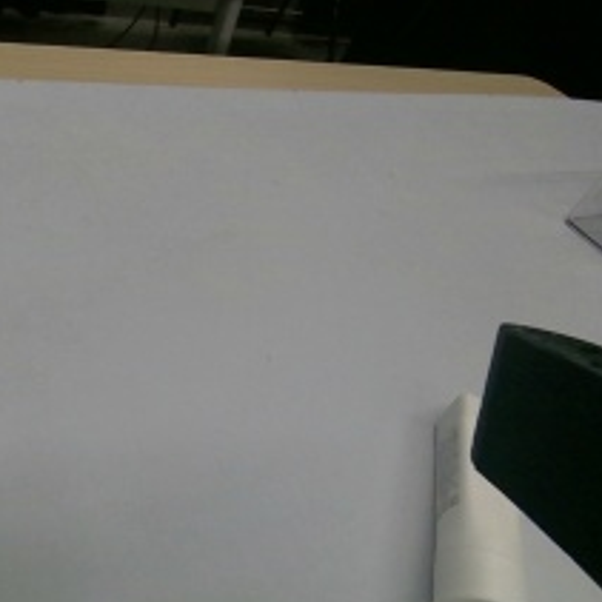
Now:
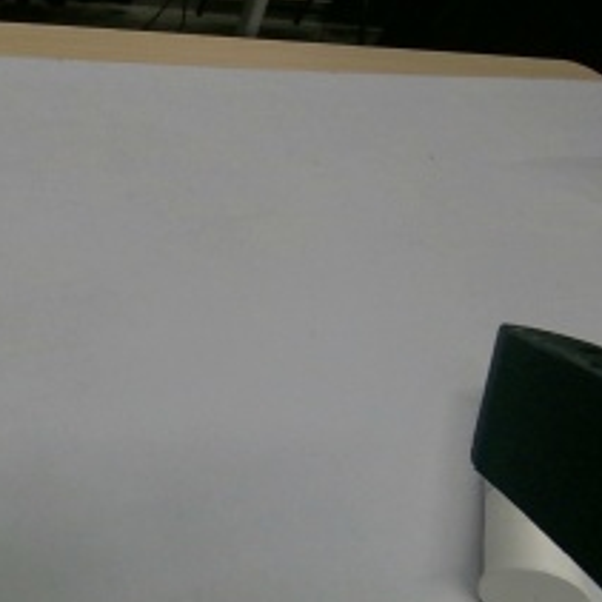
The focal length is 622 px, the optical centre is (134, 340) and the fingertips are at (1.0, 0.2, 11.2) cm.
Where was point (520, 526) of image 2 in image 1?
[468, 553]
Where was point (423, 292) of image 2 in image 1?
[386, 309]
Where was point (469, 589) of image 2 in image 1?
out of view
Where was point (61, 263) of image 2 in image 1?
[22, 285]
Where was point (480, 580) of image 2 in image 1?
out of view
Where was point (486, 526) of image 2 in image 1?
[436, 553]
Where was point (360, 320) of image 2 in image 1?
[323, 339]
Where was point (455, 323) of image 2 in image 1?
[416, 341]
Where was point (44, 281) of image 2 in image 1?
[4, 303]
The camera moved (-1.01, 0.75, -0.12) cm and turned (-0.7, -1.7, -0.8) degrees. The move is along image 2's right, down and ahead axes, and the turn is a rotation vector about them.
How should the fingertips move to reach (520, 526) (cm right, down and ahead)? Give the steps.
In image 1: (468, 553)
Lens distortion: small
Without the rotation = (468, 553) rotated by (0.7, 1.7, 0.8) degrees = (488, 553)
Parallax in x = 488 − 520 = -32 px
Pixels from centre = 488 − 134 = 354 px
Depth = (focal length × move right − pixels from centre × move ahead) ÷ parallax = (622 × (-1.01) − 354 × (-0.12)) ÷ (-32) = (-628.22 − (-42.48)) ÷ (-32) = -585.74 ÷ (-32) = 18.3 cm
Right of the camera ≈ 11.5 cm
Down from the camera ≈ 5.6 cm
From the fingertips = (right, down, depth) − fingertips = (11.5, 5.6, 18.3) − (1.0, 0.2, 11.2) = (10.5, 5.4, 7.1) cm
Between the fingers? no
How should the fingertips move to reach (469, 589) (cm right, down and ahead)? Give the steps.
In image 1: out of view, so can't triangulate
Estimated depth ≈ 19.0 cm
Right of the camera = (x − centre x) × depth ÷ focal length = (469 − 134) × 19.0 ÷ 622 = 10.2 cm
Down from the camera = (y − centre y) × depth ÷ focal length = (589 − 340) × 19.0 ÷ 622 = 7.6 cm
From the fingertips = (right, down, depth) − fingertips = (10.2, 7.6, 19.0) − (1.0, 0.2, 11.2) = (9.2, 7.4, 7.8) cm
Between the fingers? no
